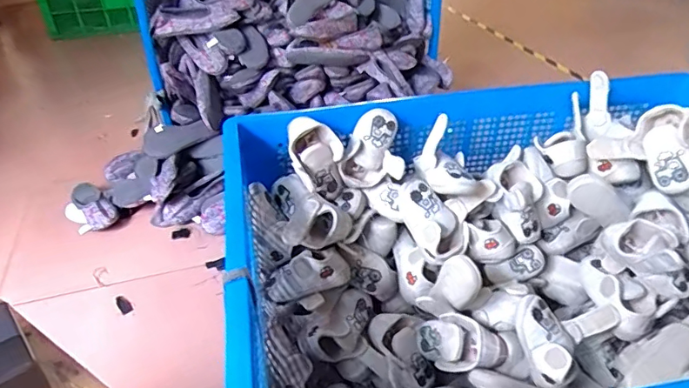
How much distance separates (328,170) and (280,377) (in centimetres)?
34.9

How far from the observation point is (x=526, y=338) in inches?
30.41

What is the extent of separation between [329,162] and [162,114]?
3.291ft

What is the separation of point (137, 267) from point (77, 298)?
212 mm

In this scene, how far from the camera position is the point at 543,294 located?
0.927 metres

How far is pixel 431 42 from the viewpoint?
1.805 meters

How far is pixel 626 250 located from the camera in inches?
32.88

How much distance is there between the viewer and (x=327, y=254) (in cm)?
84.7

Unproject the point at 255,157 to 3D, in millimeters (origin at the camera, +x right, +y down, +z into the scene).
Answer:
(-161, -66, 902)

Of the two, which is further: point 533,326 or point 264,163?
point 264,163

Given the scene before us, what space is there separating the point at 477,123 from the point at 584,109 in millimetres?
199

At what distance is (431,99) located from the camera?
3.079ft

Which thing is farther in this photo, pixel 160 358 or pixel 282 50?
pixel 282 50

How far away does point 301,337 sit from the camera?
0.839m

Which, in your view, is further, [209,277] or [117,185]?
[117,185]

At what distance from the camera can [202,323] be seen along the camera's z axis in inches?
45.87

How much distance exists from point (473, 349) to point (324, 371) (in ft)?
0.833

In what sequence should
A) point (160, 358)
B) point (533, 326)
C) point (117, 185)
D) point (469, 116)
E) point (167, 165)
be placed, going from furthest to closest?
1. point (117, 185)
2. point (167, 165)
3. point (160, 358)
4. point (469, 116)
5. point (533, 326)

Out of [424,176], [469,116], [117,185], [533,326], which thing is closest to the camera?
[533,326]

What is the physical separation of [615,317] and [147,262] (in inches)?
48.26

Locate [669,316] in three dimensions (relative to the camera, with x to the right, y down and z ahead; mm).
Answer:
(527, 199, 818)

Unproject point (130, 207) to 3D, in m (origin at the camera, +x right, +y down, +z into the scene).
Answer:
(-0.656, 0.042, 1.524)

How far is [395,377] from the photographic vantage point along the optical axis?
2.635ft
